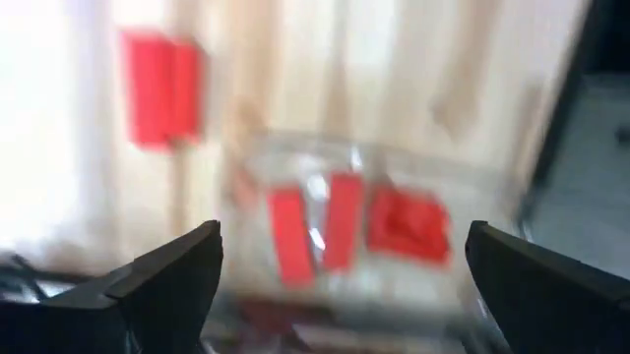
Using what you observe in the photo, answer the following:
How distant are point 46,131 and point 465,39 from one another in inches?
14.37

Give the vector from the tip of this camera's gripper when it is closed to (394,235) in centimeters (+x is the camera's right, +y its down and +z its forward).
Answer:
(5.9, 3.1, 18.1)

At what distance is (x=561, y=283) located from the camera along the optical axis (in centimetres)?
6.9

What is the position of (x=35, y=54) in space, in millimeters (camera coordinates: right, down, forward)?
(-233, -104, 261)

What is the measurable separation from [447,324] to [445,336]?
1.3cm

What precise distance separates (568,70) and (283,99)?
233 millimetres

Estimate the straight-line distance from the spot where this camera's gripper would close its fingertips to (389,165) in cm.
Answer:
18.3

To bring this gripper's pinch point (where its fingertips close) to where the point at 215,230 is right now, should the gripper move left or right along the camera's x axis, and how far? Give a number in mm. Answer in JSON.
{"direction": "left", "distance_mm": 42}

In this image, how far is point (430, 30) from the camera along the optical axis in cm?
24.9

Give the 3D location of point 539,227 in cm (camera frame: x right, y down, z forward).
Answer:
(20.9, 4.5, 29.7)

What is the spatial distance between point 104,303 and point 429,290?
12.49 inches

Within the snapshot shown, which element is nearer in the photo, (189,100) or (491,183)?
(189,100)

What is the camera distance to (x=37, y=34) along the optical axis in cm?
25.6

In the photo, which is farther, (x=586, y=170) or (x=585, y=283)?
(x=586, y=170)

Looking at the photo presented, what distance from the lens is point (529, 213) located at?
0.959 feet

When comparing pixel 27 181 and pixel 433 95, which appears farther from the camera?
pixel 27 181

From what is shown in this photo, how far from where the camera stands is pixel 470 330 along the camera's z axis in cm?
31.4

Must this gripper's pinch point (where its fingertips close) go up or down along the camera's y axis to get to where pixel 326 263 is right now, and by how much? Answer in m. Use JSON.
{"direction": "down", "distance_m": 0.059}

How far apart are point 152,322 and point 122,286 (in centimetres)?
1.0

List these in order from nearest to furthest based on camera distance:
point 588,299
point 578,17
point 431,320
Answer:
point 588,299, point 578,17, point 431,320

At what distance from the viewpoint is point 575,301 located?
0.066m

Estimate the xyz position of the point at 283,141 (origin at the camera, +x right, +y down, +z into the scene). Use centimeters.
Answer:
(-2.9, -3.4, 27.8)

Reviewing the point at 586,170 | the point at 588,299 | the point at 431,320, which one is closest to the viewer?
the point at 588,299

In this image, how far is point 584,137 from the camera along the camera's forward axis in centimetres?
27.0

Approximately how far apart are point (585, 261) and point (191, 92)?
0.393 metres

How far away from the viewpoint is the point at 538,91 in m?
0.261

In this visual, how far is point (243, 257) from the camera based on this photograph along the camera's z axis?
0.314m
